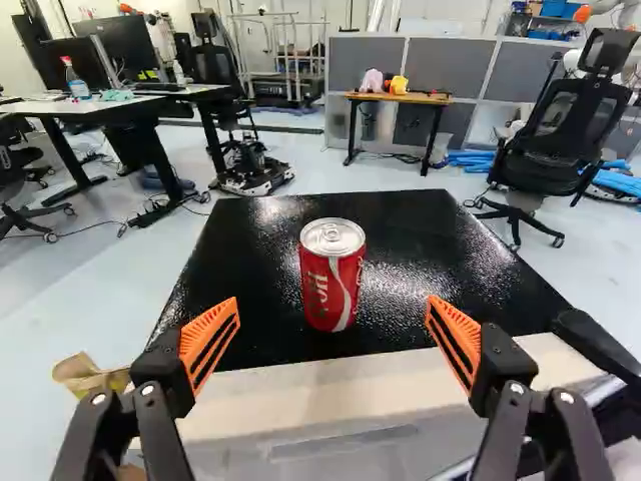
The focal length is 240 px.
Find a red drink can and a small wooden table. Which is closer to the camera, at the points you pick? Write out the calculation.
Red drink can: at (333, 276), depth ≈ 19.5 cm
Small wooden table: at (400, 97), depth ≈ 220.4 cm
Compare the depths: 19.5 < 220.4
Closer to the camera: red drink can
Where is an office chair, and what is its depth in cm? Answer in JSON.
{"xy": [548, 151], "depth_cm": 137.7}
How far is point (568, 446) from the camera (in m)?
0.083
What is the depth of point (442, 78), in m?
2.472
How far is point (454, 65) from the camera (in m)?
2.391
